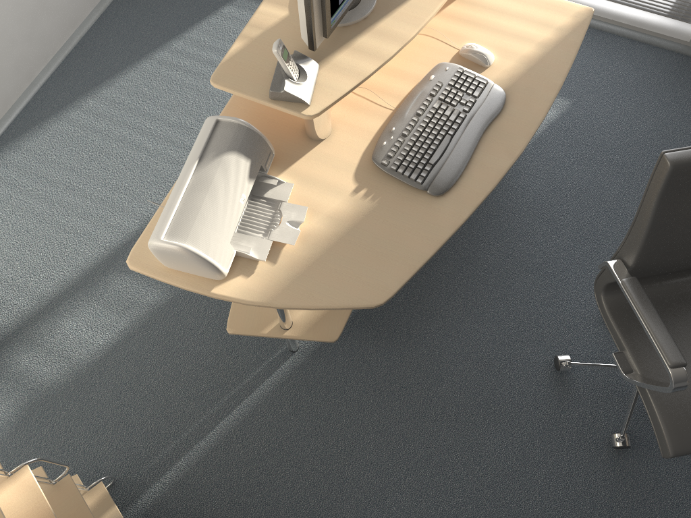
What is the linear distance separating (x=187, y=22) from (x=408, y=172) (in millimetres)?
1887

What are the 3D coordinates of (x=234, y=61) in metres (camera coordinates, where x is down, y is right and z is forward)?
(-0.58, -0.33, 1.76)

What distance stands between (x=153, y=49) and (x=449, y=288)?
1882 mm

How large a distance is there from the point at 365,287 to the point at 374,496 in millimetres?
878

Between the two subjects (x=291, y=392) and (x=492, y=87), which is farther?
(x=291, y=392)

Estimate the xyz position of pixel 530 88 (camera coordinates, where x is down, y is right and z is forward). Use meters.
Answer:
(-0.54, 0.59, 1.90)

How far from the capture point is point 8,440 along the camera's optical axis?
7.15 feet

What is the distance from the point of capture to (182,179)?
5.27ft

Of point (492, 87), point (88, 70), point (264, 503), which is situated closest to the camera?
point (492, 87)

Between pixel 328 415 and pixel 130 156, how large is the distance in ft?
4.81

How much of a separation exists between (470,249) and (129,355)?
1.42m

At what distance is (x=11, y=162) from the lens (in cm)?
270

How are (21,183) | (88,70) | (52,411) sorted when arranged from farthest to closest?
(88,70), (21,183), (52,411)

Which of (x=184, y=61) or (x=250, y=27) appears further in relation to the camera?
(x=184, y=61)

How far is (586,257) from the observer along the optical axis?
8.05 feet

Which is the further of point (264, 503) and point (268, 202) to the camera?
point (264, 503)

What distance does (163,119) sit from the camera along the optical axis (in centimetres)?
278

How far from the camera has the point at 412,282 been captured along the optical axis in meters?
2.42

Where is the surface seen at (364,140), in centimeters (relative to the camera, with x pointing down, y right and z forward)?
(-36, 6, 183)

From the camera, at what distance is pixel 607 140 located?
2.69m

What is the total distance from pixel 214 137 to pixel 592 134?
6.01 ft

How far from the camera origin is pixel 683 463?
2.11m

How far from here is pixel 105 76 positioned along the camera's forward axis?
2.90 meters
